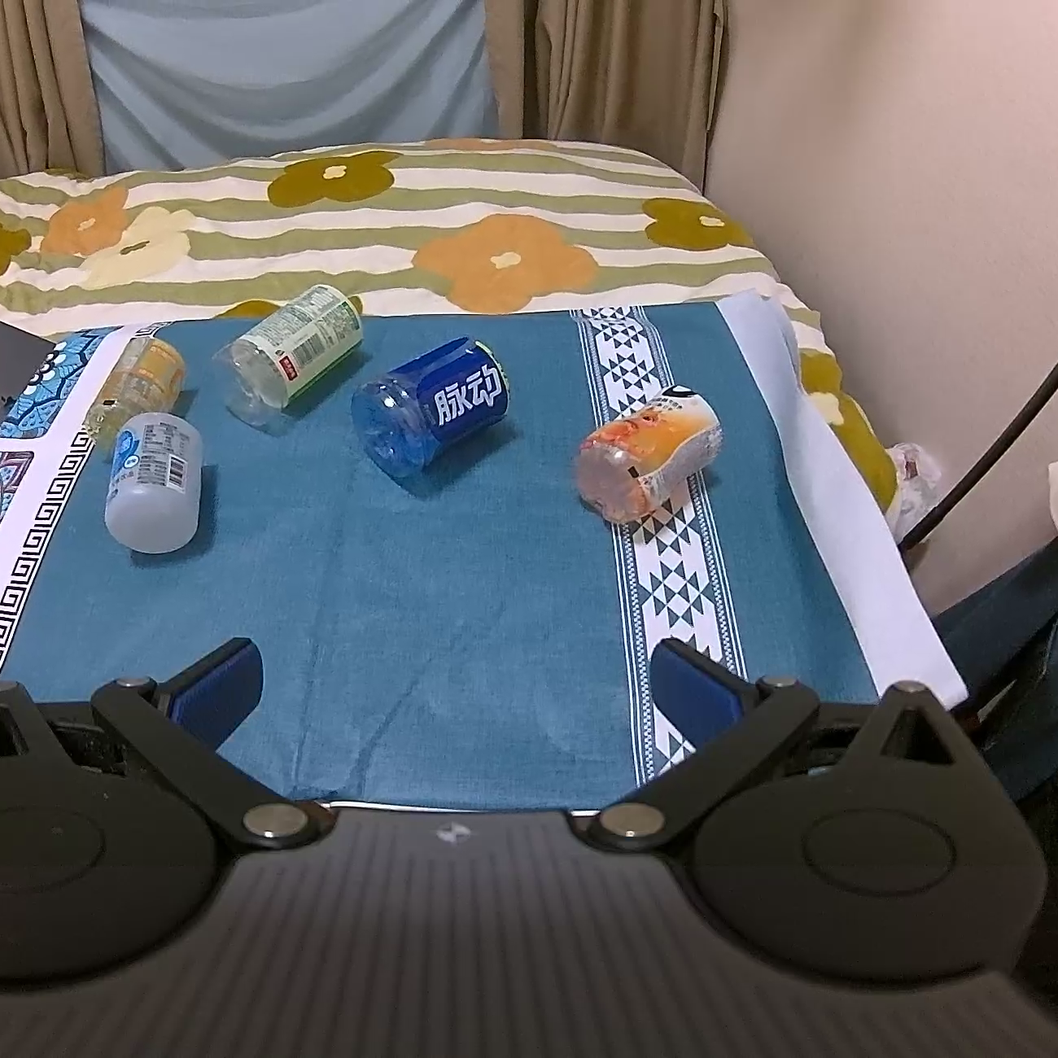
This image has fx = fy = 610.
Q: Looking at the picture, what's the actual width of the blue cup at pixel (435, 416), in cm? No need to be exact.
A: Approx. 6 cm.
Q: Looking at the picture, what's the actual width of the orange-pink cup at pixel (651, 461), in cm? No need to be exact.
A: Approx. 5 cm.
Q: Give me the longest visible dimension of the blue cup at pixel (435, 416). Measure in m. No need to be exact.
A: Approx. 0.11 m.
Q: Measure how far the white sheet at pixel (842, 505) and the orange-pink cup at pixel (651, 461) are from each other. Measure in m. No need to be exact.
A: Approx. 0.12 m.
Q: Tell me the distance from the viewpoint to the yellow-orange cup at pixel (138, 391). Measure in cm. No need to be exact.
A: Approx. 39 cm.
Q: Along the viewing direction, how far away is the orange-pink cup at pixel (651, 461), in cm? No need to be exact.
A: Approx. 33 cm.
